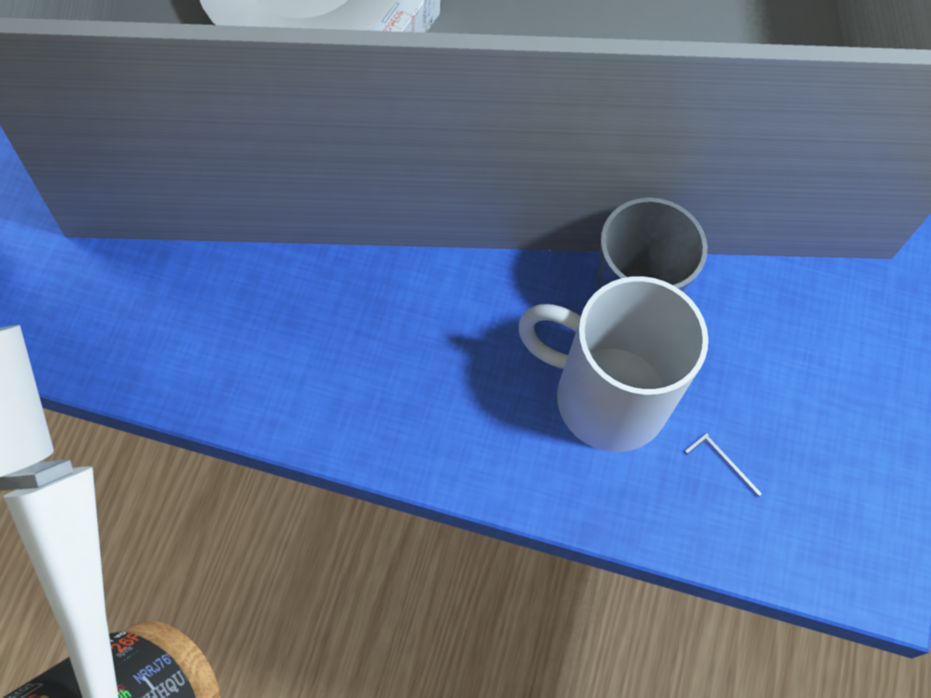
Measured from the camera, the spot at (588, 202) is 29 inches away.
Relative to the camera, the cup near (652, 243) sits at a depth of 29 inches.
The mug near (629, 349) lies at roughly 30 inches from the camera.
